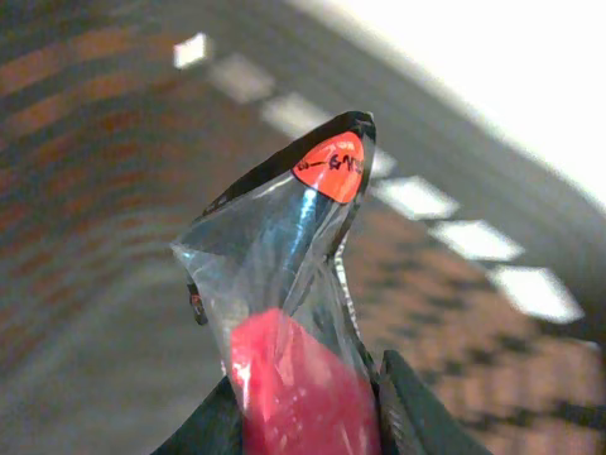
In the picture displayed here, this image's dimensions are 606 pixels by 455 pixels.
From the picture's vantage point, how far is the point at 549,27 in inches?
11.86

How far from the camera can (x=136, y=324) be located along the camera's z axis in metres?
0.330

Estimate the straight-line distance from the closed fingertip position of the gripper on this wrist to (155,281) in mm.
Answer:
283

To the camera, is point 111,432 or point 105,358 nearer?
point 111,432

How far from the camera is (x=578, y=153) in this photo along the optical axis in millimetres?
349

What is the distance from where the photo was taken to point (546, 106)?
339 millimetres

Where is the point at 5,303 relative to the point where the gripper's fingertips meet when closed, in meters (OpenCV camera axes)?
(-0.175, 0.010, 0.148)

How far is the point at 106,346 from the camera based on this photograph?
31.6cm

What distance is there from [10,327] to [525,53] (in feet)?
1.365

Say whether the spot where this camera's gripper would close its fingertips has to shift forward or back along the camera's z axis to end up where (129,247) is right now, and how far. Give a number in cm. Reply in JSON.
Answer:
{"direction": "forward", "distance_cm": 21.8}

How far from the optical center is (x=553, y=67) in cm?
31.7

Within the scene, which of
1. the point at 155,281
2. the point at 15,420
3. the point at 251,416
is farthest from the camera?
the point at 155,281

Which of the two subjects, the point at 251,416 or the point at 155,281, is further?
the point at 155,281

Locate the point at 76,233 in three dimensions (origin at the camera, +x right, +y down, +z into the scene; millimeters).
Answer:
(-141, 4, 262)

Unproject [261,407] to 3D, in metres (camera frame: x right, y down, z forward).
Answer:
(-0.007, 0.030, 0.069)

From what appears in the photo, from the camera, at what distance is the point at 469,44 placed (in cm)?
34.1

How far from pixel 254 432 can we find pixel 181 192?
0.805 feet

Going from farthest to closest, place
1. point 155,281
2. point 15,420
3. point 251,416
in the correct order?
point 155,281
point 15,420
point 251,416

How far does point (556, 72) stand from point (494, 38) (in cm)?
5.7

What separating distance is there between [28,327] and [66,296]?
0.092 ft

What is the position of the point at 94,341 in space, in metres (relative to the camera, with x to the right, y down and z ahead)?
(-0.156, 0.086, 0.314)

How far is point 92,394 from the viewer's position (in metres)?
0.299

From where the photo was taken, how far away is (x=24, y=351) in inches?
10.98

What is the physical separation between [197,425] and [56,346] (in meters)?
0.291

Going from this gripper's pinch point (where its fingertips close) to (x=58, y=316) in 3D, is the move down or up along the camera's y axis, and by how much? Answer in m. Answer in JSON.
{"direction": "down", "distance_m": 0.028}
